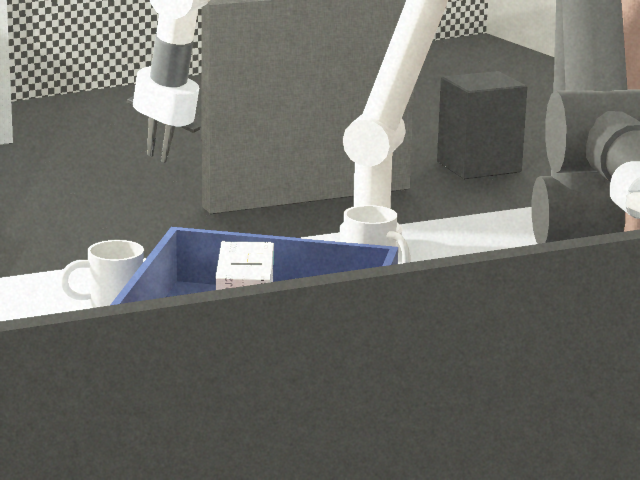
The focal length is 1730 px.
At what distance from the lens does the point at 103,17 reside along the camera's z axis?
5.696 meters

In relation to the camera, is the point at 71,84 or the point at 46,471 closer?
the point at 46,471

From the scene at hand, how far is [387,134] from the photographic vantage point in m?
2.304

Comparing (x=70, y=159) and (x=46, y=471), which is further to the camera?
(x=70, y=159)

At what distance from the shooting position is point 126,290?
205.6 centimetres

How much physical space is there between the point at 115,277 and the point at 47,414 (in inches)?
30.08

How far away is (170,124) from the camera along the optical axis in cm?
240.9

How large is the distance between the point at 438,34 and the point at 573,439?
4947 mm

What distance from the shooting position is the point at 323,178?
4.760m

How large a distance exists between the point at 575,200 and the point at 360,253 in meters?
0.311

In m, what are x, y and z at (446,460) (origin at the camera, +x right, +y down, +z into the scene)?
(0.115, 0.201, 1.574)

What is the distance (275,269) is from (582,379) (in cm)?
71.0

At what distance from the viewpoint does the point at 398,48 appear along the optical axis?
2268 mm

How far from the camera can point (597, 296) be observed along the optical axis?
1.580 m

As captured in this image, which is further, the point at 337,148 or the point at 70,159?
the point at 70,159

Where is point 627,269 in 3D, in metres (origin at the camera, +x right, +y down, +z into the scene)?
(0.281, 0.027, 1.583)

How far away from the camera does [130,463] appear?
1.442 metres
